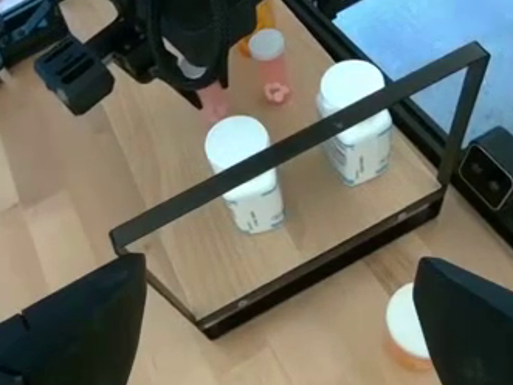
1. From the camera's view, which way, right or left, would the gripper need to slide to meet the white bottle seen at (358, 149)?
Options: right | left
right
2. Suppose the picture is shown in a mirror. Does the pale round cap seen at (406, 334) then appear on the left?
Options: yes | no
yes
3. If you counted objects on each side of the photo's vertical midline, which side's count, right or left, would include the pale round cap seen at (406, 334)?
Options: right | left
right
